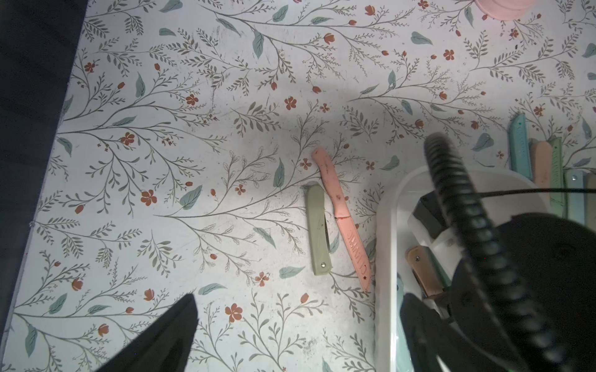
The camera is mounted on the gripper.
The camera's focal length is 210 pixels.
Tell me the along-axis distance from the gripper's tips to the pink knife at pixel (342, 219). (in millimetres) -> Something like 148 millimetres.
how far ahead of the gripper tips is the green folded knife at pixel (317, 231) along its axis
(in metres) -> 0.136 metres more.
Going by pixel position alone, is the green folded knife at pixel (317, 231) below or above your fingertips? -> In the 2D image, the green folded knife at pixel (317, 231) is above the fingertips.
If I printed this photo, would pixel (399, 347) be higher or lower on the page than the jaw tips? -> Pixel (399, 347) is lower in the photo.
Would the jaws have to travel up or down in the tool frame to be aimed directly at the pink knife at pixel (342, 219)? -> Move the gripper down.
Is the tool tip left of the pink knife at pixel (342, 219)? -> Yes.
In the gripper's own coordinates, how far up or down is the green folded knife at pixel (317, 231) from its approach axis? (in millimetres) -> Go 70 millimetres down.
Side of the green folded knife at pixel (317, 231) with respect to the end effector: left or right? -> Right, no doubt.
